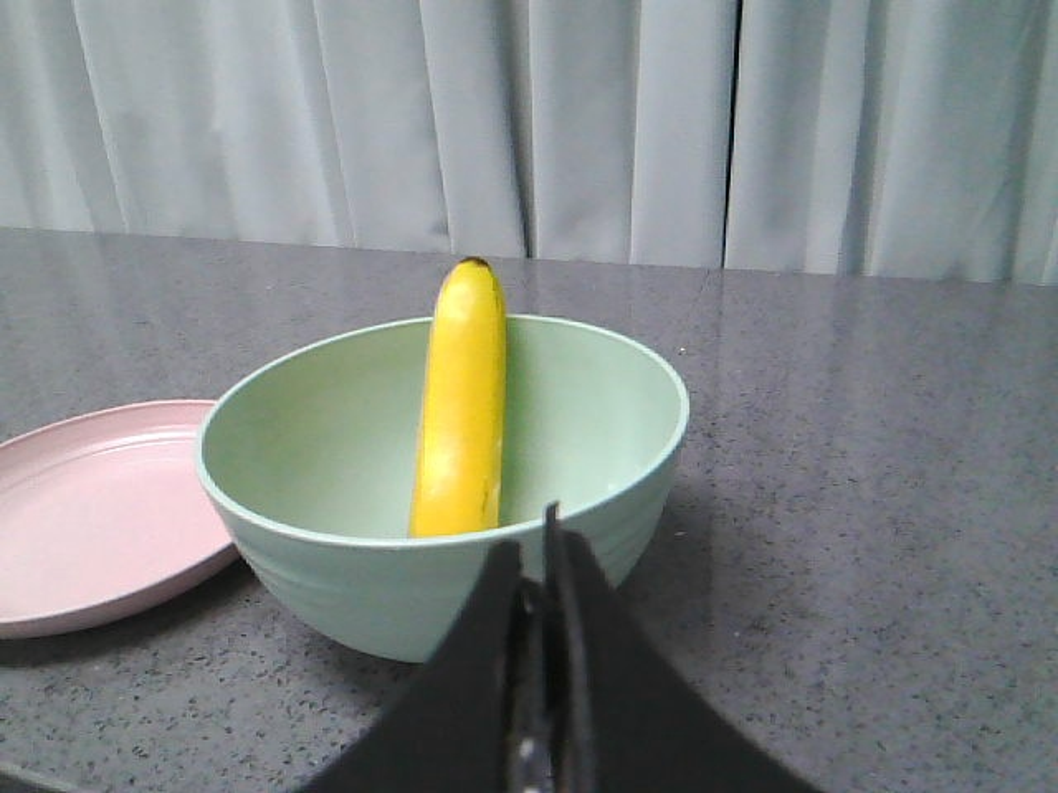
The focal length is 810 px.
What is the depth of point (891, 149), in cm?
70.2
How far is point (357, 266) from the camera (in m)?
0.849
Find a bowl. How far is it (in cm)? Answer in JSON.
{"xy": [306, 446], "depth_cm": 39.2}
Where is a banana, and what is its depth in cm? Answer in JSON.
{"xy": [465, 392], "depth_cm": 38.0}
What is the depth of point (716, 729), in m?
0.069
